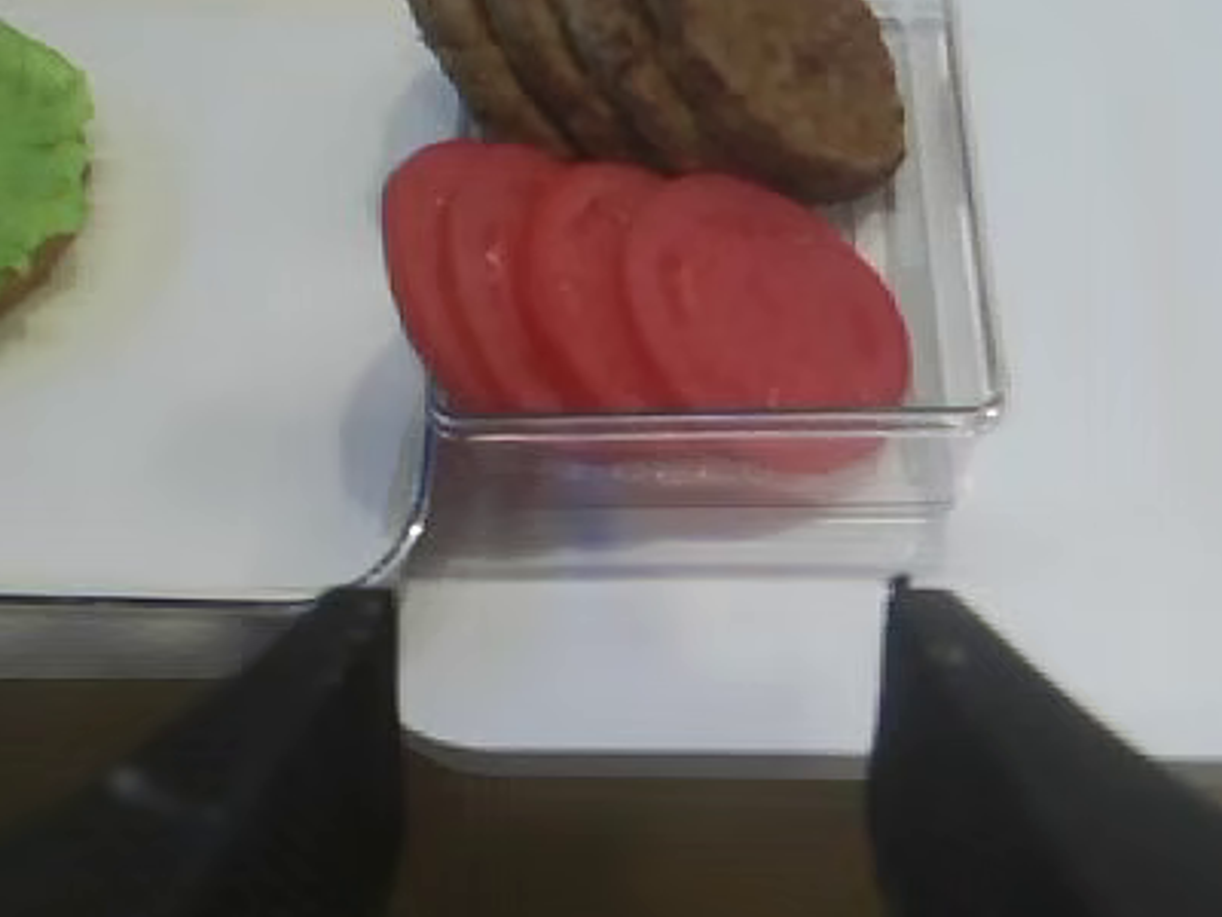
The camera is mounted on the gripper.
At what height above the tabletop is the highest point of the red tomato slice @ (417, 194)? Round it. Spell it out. Seven centimetres.
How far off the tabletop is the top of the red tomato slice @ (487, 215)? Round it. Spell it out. Six centimetres.
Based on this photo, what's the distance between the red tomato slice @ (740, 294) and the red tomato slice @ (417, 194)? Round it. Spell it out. Eight centimetres.
